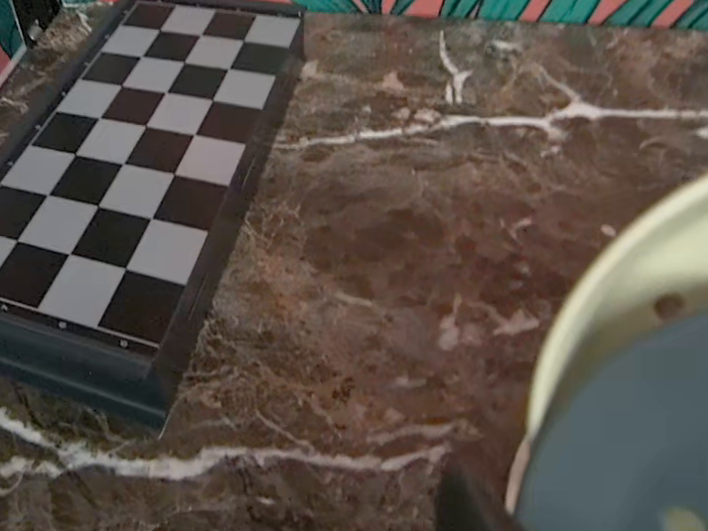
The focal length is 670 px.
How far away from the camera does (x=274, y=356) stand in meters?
0.296

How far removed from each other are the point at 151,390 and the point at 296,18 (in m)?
0.231

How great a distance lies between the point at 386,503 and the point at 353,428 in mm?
28

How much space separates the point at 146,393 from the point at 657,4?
0.424 metres

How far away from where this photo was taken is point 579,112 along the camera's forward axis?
40.4 cm

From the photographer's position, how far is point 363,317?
31.1cm

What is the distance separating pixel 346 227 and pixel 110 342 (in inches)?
5.32

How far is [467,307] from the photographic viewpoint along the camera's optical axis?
31.9cm

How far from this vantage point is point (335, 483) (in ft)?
0.874

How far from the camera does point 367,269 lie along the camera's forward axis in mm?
327

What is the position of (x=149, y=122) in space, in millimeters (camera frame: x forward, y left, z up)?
(325, 105, 68)

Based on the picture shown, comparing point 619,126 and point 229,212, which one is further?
point 619,126

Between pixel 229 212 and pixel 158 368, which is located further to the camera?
pixel 229 212

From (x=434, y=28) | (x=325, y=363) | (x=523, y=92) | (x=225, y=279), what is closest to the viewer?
(x=325, y=363)

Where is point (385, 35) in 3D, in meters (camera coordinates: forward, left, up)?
(0.445, -0.020, 0.145)

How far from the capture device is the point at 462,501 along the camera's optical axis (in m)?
0.100

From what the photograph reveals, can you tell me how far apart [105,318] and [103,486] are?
58mm

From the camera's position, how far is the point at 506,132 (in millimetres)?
390

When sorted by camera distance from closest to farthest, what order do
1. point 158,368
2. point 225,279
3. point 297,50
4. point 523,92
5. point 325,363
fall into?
point 158,368, point 325,363, point 225,279, point 297,50, point 523,92

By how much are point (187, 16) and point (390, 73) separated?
13.1 cm

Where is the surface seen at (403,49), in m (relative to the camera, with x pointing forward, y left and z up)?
(0.437, -0.030, 0.133)

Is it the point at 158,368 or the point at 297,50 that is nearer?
the point at 158,368

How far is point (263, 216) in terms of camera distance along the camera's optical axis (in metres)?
0.342
